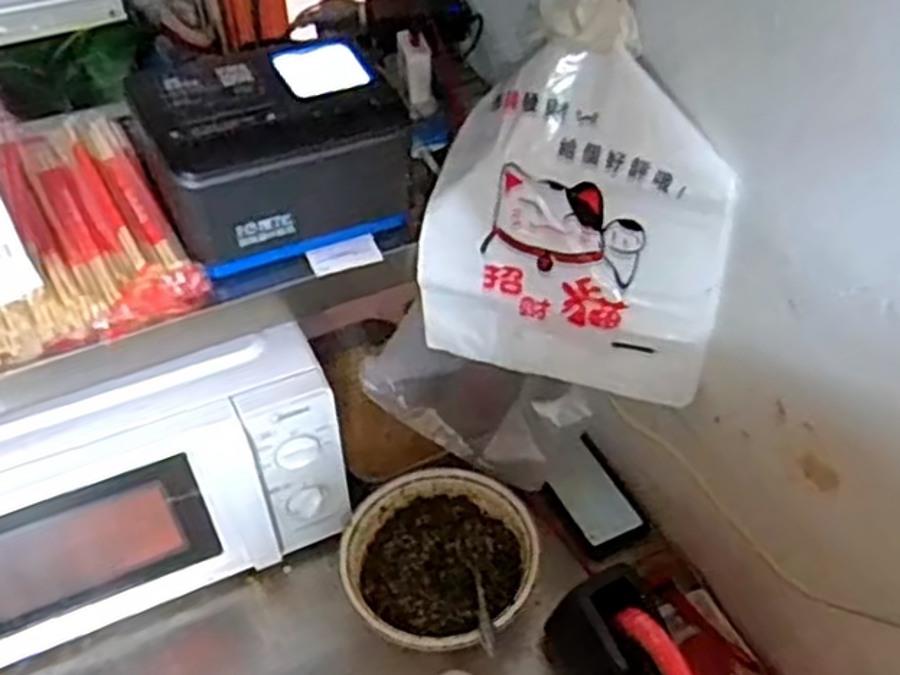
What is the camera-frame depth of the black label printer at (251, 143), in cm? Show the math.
Edges: (152, 180), (409, 123)
Actual size across the view ≈ 21.0 cm
Size in the image = √((409 - 152)² + (180 - 123)²) = 263 px
Focal length ≈ 880 px
Distance = focal length × actual size / size in the image = 880 × 21.0 / 263 = 70.3 cm
